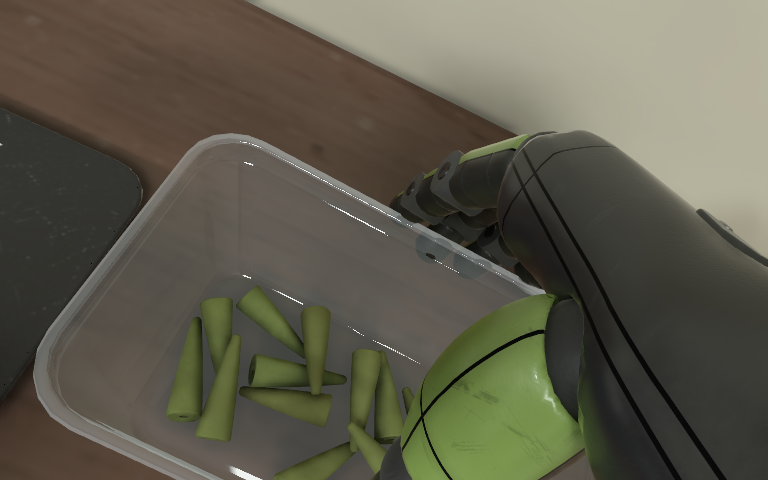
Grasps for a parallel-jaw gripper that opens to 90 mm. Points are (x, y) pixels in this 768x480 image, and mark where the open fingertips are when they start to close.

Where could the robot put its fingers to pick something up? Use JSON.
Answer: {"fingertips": [[161, 335], [347, 412]]}

